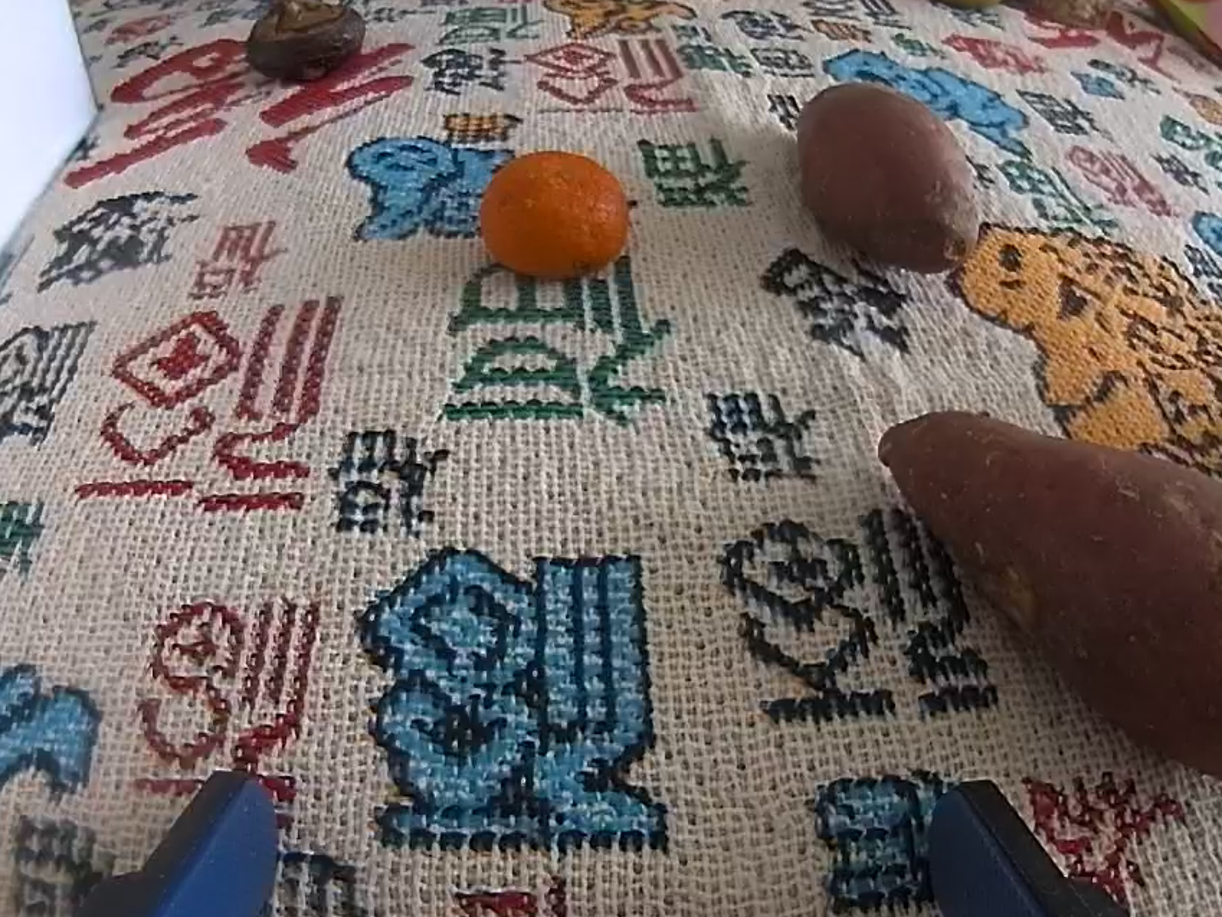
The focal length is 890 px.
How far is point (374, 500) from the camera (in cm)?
15.3
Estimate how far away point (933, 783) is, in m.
0.120
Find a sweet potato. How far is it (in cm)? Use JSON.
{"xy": [1170, 598], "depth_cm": 10.6}
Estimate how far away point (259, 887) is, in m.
0.103
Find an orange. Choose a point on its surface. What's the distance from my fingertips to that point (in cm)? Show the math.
Where the fingertips would meet: pixel (594, 778), depth ~ 13.1 cm
Orange: pixel (554, 215), depth ~ 17.8 cm
Forward = object depth - fingertip depth = 17.8 - 13.1 = 4.7 cm
Right of the fingertips ~ -0.8 cm
Down from the fingertips ~ -10.4 cm
Distance = sqrt(forward**2 + right**2 + down**2) = sqrt(4.7**2 + (-0.8)**2 + (-10.4)**2) = 11.4 cm
